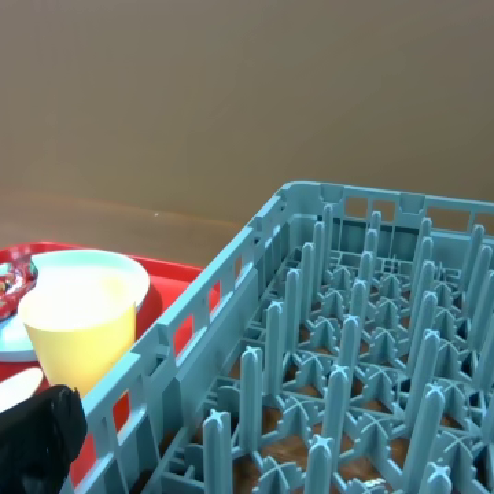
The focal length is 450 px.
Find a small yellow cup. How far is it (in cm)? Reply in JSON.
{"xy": [78, 306], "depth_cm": 32.8}
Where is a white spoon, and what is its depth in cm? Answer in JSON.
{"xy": [11, 391], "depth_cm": 32.3}
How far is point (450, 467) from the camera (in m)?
0.285
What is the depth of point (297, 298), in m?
0.384
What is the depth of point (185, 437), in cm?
28.9
